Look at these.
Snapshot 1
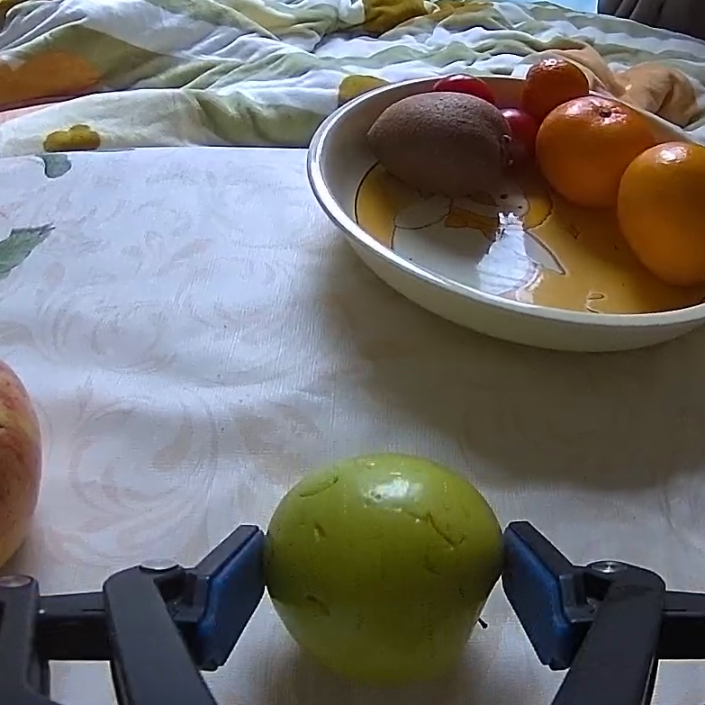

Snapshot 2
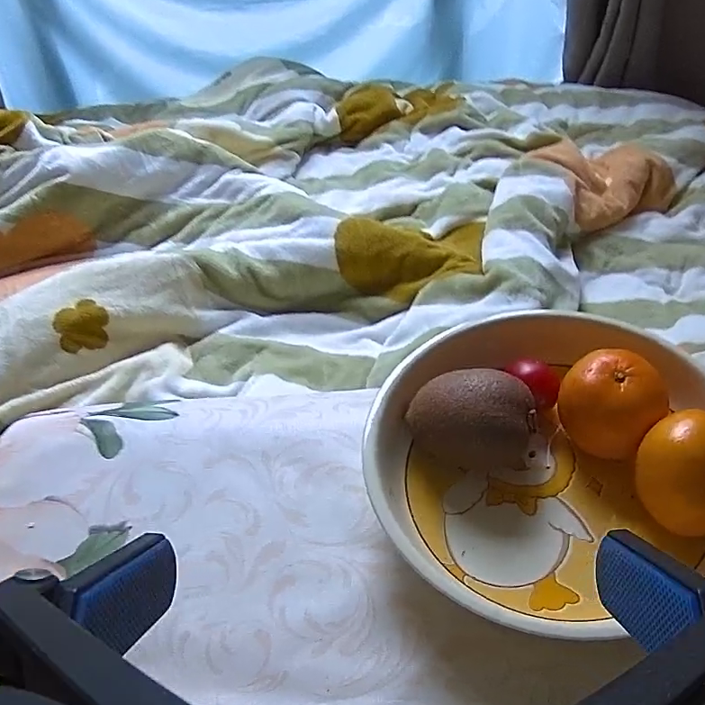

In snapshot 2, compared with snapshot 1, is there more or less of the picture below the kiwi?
less
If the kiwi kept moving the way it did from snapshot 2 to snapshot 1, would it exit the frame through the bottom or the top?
the top
